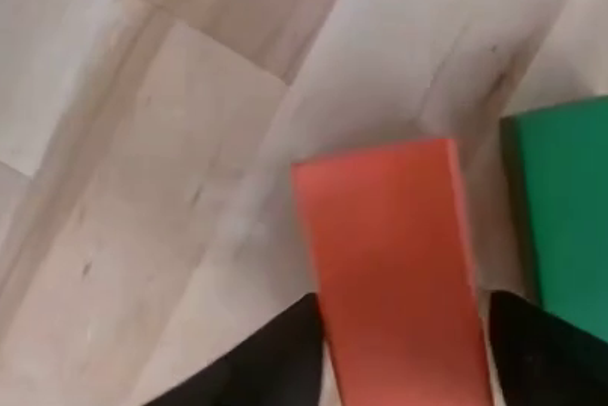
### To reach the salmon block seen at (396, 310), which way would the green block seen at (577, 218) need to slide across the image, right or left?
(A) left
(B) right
A

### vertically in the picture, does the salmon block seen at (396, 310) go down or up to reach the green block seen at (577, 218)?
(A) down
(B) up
B

